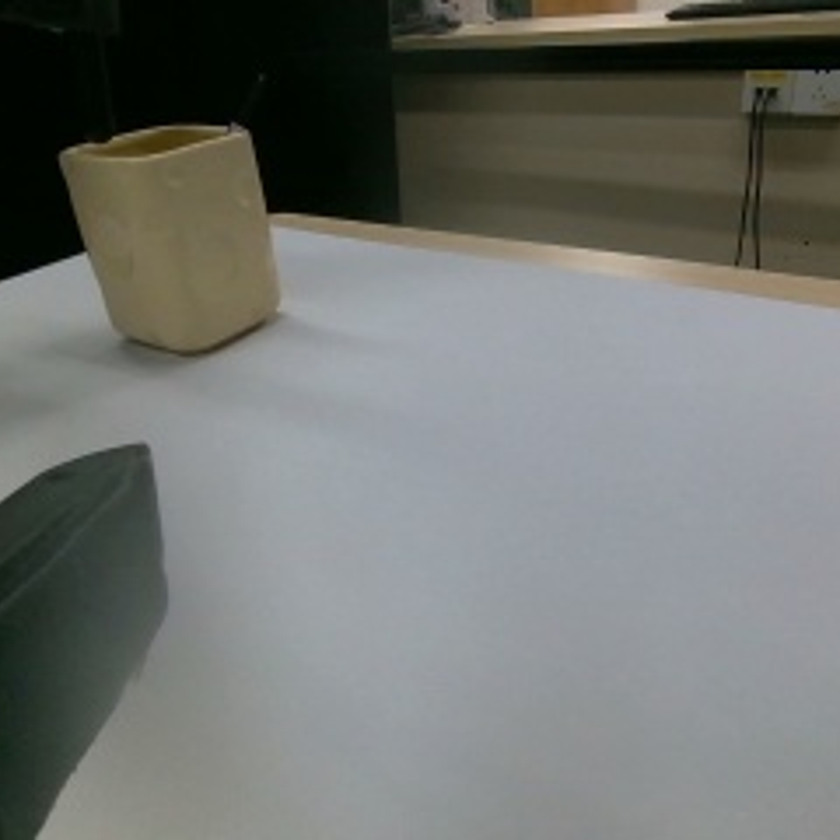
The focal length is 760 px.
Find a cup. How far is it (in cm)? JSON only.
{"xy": [166, 183], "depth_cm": 37.5}
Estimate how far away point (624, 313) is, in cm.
42.6
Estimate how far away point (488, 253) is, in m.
0.596
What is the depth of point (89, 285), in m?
0.551
